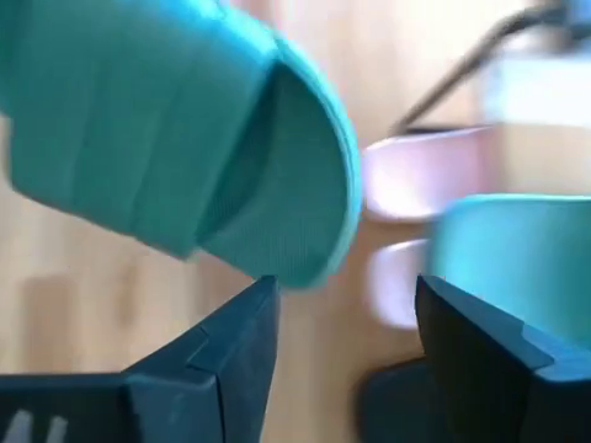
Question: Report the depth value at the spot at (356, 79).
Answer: ~38.1 centimeters

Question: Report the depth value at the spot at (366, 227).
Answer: ~36.3 centimeters

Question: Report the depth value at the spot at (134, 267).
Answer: ~33.8 centimeters

